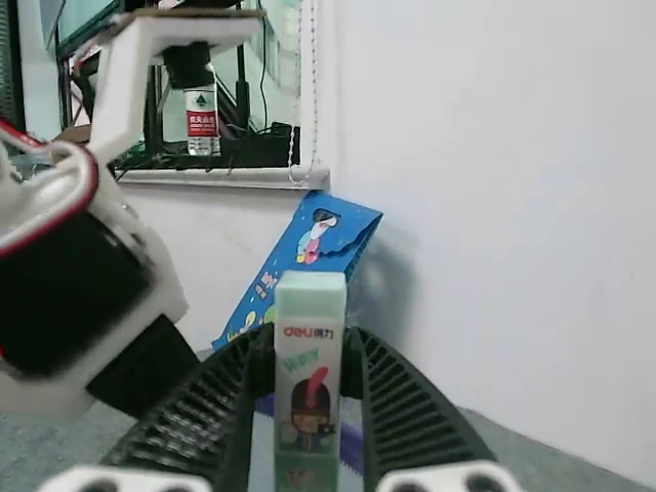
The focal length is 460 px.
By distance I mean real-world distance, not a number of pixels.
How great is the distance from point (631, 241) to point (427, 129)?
244mm

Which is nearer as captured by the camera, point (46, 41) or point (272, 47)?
point (272, 47)

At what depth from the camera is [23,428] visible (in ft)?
1.578

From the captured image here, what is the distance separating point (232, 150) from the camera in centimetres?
89.6

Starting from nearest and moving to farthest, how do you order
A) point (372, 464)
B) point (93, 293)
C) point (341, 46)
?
point (372, 464)
point (93, 293)
point (341, 46)

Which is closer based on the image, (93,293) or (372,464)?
(372,464)

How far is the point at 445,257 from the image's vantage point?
529 millimetres

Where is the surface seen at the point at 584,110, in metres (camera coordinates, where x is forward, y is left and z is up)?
(0.416, -0.221, 0.122)

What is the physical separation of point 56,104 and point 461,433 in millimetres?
1917

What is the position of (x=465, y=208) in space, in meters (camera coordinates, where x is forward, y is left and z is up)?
(0.507, -0.140, 0.042)

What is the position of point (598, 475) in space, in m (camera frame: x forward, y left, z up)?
(0.413, -0.232, -0.205)

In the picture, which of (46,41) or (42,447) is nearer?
(42,447)

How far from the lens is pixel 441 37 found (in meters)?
0.521

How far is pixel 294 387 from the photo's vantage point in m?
0.117

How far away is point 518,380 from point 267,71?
2.358ft

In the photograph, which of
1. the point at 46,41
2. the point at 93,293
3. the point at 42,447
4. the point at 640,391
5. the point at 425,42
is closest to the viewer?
the point at 93,293

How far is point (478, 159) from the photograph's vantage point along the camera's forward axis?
0.494 meters

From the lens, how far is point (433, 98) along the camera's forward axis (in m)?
0.532

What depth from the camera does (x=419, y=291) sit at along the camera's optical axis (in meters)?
0.557

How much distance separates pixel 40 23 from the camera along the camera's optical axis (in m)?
1.534

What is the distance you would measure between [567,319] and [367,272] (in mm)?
255

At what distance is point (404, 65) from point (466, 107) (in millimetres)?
108

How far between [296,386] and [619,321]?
0.388 meters
